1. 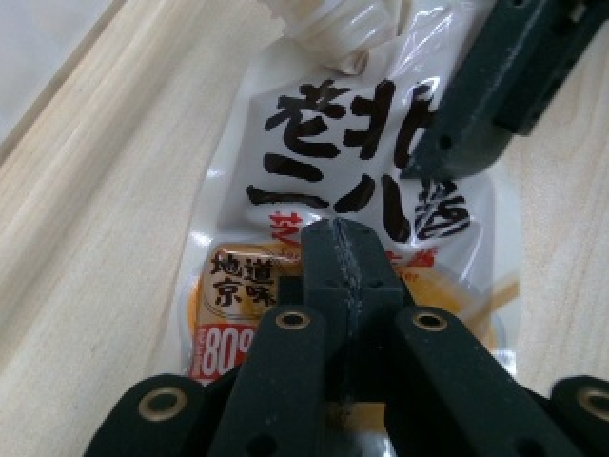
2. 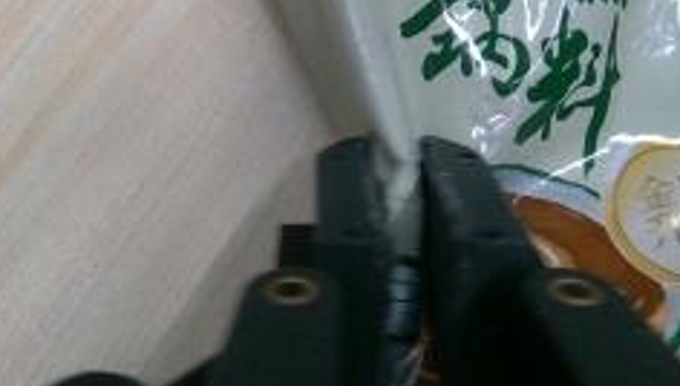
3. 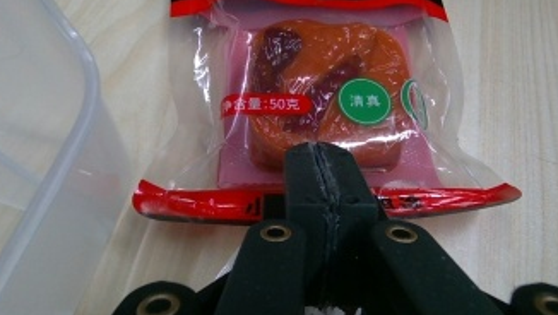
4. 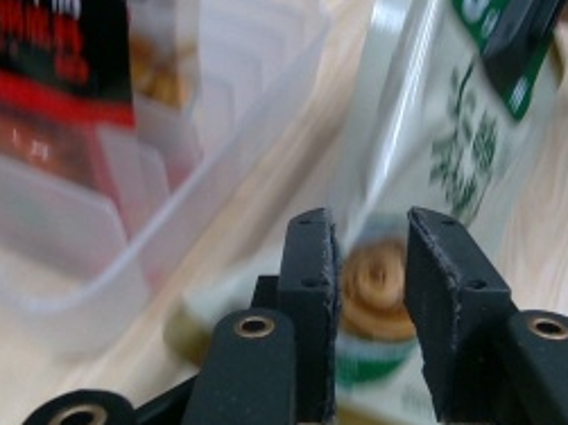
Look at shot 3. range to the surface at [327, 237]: 2.9 inches
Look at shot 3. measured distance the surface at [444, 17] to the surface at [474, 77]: 1.1 inches
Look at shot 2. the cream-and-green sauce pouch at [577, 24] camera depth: 4.0 inches
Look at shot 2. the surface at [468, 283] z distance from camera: 3.0 inches
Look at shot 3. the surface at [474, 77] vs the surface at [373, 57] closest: the surface at [373, 57]
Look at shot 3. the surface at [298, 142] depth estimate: 3.9 inches
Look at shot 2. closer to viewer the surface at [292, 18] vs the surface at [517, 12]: the surface at [517, 12]
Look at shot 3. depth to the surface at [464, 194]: 3.9 inches
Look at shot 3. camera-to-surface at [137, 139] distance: 5.3 inches
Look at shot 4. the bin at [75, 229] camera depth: 7.0 inches
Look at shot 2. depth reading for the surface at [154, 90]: 4.8 inches
